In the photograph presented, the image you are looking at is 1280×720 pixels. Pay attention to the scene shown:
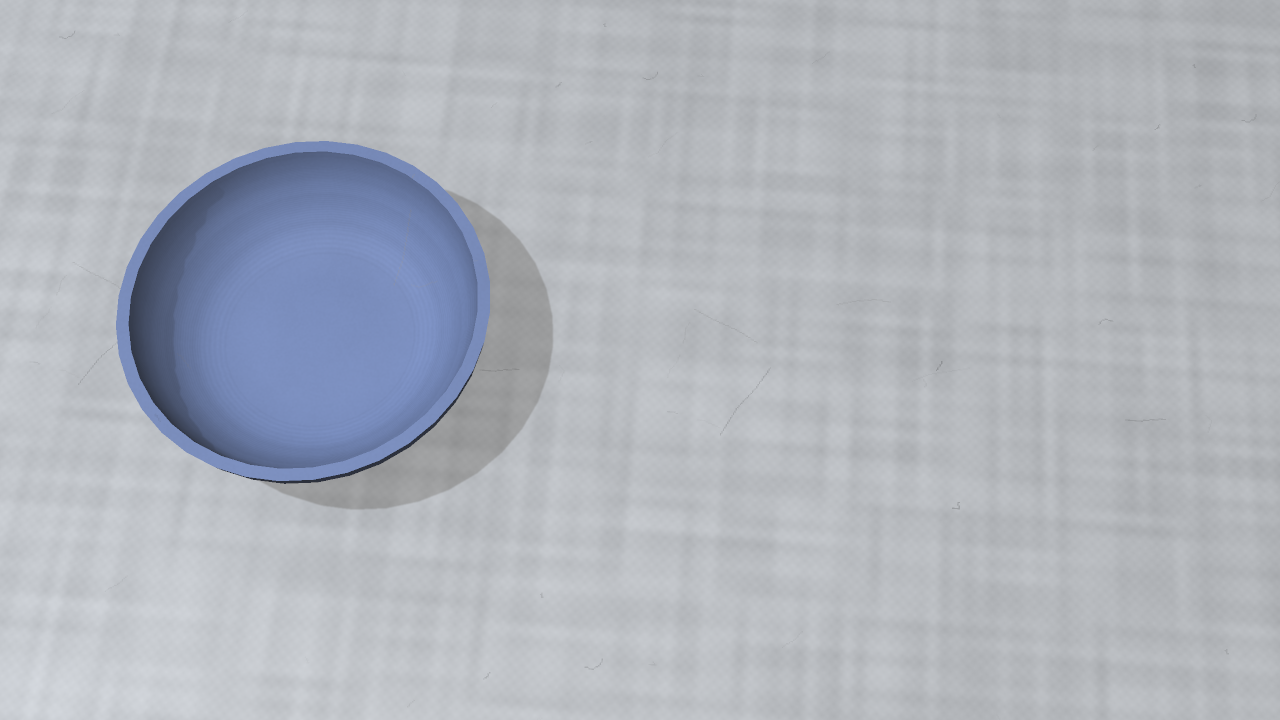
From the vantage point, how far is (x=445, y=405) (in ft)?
1.234

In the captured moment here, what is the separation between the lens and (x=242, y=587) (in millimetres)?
385

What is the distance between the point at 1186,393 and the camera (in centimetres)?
40.3

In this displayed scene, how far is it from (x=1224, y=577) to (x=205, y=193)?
0.265 m

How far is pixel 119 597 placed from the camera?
384 millimetres

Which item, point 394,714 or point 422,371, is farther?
point 422,371

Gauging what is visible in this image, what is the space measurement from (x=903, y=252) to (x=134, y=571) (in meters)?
0.208

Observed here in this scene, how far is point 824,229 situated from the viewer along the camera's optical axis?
1.382ft

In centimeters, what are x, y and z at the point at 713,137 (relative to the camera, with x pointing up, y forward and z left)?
(6.0, 43.2, -2.0)

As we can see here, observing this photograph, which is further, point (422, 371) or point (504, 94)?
point (504, 94)

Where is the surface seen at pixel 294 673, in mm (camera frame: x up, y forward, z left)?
(-73, 377, 81)

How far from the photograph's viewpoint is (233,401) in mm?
398

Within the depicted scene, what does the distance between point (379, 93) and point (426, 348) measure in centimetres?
8.0

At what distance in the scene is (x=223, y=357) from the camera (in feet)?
1.322

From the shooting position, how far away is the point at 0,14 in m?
0.448

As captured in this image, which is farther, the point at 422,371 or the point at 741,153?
the point at 741,153

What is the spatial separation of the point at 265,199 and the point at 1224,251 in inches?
9.73
